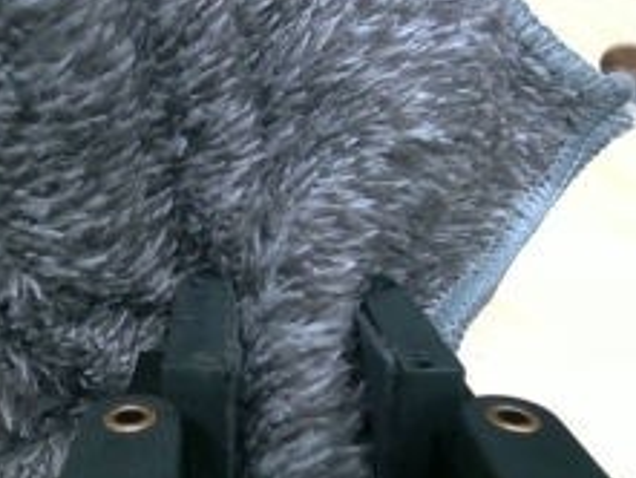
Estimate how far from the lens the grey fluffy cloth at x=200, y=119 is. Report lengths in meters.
It's about 0.095 meters away.
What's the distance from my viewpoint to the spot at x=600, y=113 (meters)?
The spot at x=600, y=113 sits about 0.139 meters away.
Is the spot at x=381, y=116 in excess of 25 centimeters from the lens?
no
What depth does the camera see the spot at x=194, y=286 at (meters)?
I'd say 0.094 meters.
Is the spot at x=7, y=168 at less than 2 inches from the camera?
no
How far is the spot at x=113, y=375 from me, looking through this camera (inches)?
Roughly 3.6 inches.
